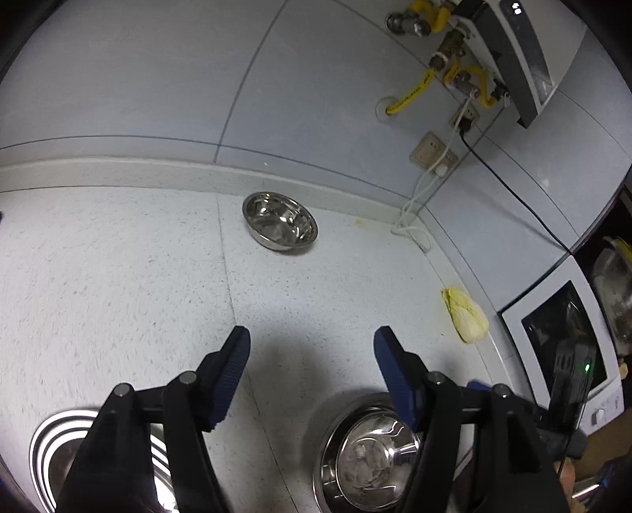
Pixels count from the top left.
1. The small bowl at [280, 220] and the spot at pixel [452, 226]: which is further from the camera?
The spot at pixel [452, 226].
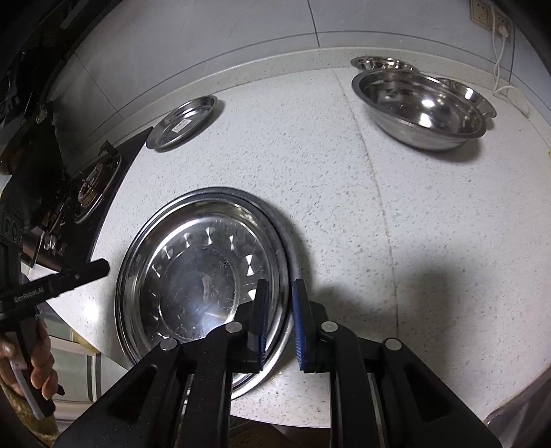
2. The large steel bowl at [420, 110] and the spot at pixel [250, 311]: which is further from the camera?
The large steel bowl at [420, 110].
